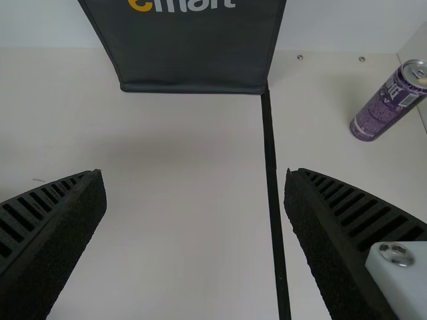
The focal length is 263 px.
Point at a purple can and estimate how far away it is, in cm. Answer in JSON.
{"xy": [386, 103], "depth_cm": 40.5}
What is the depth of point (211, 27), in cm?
41.1
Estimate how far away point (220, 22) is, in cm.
40.3
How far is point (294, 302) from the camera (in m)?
0.38
